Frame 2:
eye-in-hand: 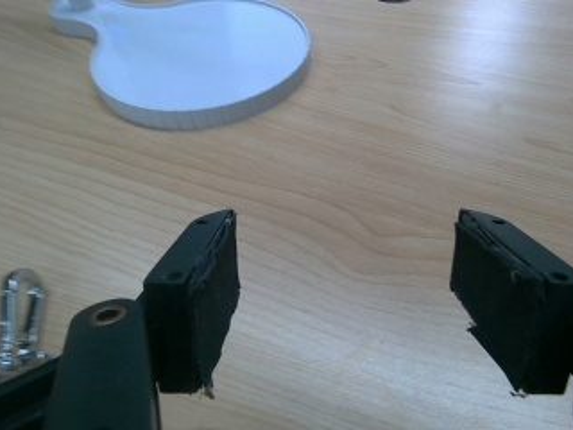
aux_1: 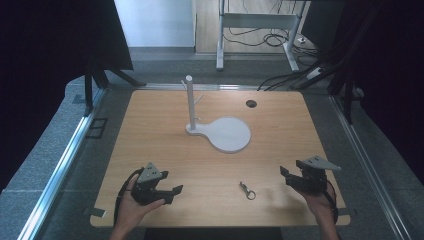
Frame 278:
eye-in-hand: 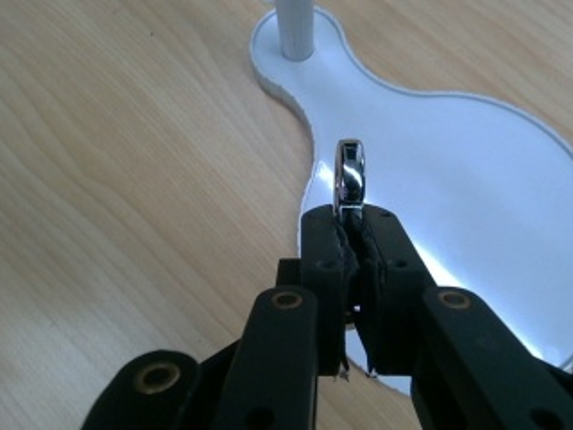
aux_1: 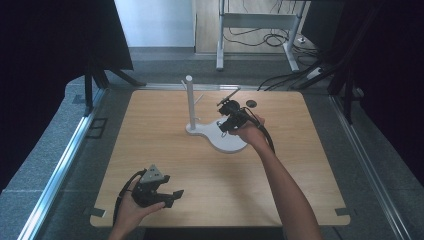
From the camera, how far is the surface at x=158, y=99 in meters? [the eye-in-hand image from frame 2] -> 0.271 metres
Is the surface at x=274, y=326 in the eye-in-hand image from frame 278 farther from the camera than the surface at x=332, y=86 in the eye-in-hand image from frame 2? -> no
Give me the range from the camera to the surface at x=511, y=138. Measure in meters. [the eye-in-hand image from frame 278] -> 0.213 metres
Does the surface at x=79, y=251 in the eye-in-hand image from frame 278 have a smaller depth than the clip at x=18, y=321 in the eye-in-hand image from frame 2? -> no
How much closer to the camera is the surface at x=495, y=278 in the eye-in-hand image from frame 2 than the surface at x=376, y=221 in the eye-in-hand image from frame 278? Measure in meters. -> 0.022 metres
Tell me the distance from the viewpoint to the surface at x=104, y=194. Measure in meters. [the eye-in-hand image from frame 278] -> 0.240 metres
